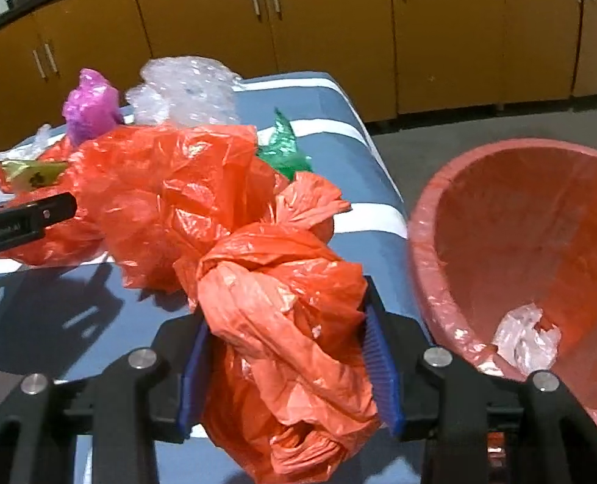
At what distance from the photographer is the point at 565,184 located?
29.9 cm

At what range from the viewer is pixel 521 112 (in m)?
1.232

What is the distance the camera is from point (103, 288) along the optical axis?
0.243 metres

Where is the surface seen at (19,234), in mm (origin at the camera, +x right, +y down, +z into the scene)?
(-150, 1, 162)

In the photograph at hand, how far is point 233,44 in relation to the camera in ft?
3.256

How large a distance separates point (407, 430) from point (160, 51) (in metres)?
1.191

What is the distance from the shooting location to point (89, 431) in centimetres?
6.5

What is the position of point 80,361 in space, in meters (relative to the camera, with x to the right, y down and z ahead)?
(-0.135, 0.079, 0.198)

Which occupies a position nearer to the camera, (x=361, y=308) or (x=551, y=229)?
(x=361, y=308)

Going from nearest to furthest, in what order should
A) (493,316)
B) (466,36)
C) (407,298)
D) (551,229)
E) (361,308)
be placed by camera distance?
(361,308) → (407,298) → (551,229) → (493,316) → (466,36)

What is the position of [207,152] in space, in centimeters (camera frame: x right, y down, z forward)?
(-2.8, -2.7, 11.1)

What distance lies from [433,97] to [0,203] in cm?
124.0

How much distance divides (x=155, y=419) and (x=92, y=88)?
1.062 ft

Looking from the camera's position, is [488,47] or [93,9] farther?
[488,47]

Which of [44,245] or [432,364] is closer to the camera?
[432,364]

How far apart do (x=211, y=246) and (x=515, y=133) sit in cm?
136.3

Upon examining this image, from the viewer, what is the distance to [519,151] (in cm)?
29.3

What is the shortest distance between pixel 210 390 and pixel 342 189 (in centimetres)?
21.2

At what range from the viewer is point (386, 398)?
0.076 meters

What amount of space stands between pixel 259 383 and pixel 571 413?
0.075 meters

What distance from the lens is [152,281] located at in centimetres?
20.7

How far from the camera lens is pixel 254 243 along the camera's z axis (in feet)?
0.331

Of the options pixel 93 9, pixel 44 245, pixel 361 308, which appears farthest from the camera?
pixel 93 9
